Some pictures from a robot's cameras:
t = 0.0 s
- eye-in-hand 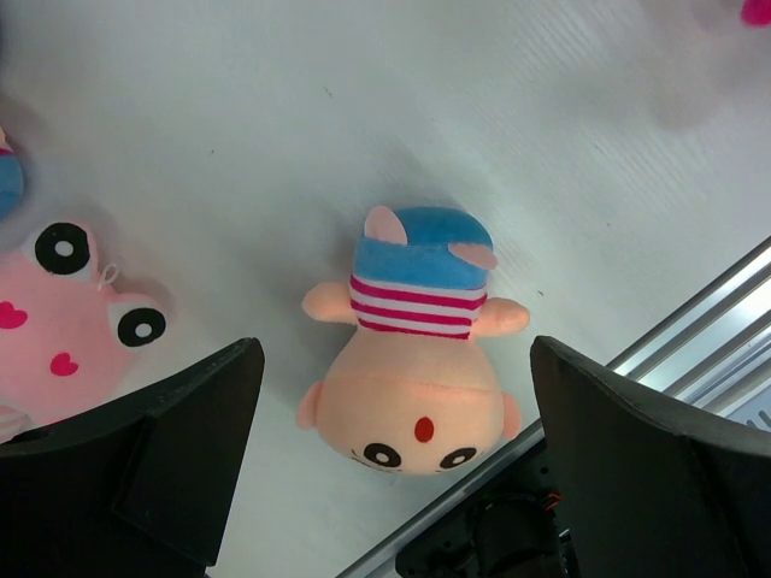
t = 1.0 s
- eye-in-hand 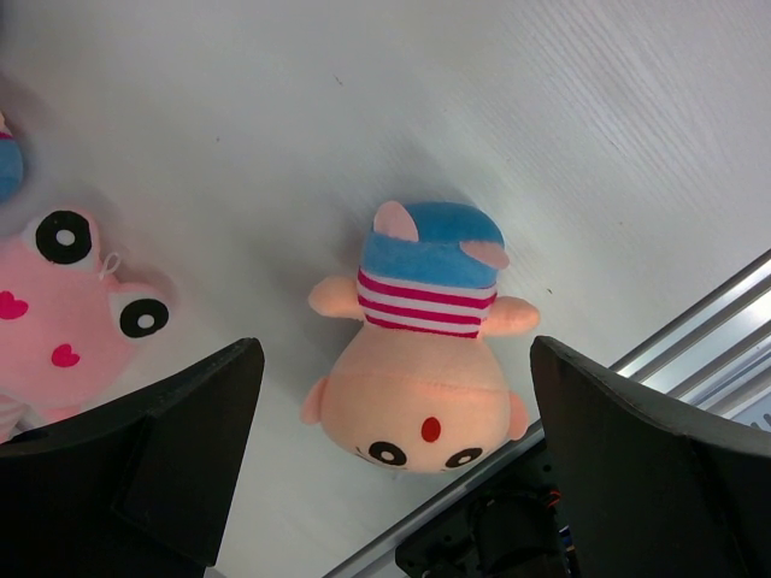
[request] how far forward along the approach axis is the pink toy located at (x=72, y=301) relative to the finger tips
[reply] 8.6 cm
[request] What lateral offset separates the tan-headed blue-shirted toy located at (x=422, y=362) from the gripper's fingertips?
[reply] Right: 1.5 cm
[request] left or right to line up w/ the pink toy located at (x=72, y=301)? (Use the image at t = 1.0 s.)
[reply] Left
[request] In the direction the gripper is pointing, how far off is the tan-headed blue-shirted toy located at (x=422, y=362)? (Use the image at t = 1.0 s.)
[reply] 5.3 cm
